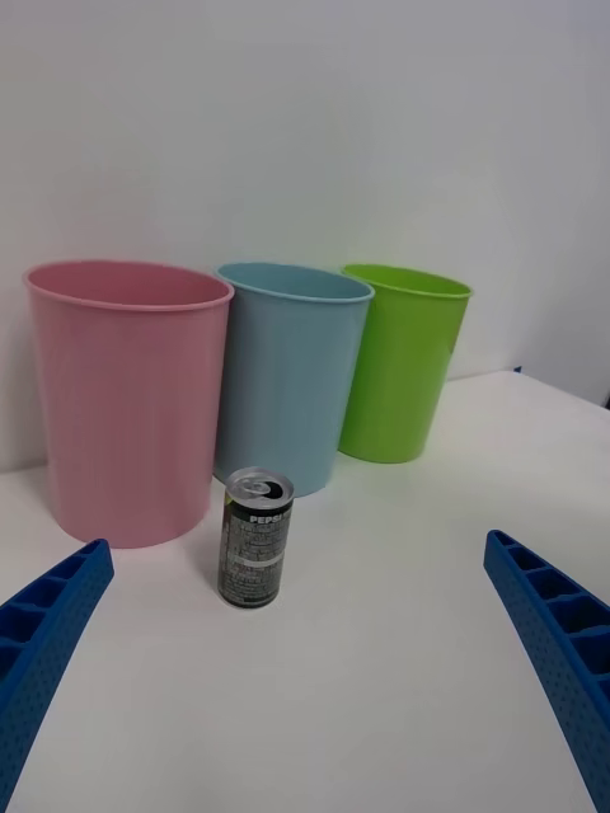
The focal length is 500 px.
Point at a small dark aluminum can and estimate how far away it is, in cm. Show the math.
Pixel: (256, 539)
Opposite edges: (248, 607), (261, 471)
Size in the image = sqrt((261 - 248)**2 + (607 - 471)**2) = 137 px
Physical size ~ 10.9 cm
Depth = focal length * physical size / size in the image = 500 * 10.9 / 137 = 39.8 cm
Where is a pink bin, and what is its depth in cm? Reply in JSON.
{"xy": [125, 398], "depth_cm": 38.2}
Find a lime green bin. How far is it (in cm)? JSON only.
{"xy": [399, 360], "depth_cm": 58.3}
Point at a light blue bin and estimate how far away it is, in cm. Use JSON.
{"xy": [286, 372], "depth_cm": 47.7}
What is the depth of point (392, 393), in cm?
60.3
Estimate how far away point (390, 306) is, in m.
0.55
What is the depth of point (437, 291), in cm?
66.7
